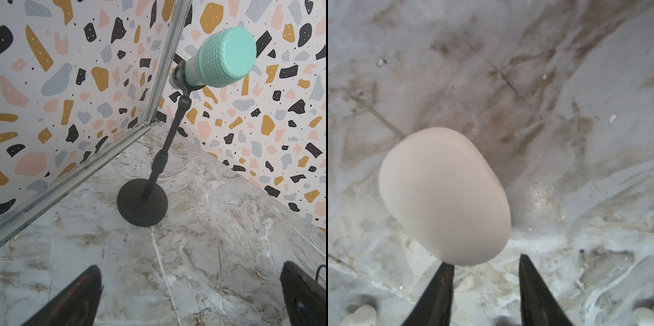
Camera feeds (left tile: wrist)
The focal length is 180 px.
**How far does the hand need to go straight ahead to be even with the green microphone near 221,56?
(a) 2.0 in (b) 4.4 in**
b

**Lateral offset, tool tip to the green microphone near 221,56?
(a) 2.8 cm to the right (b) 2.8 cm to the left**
a

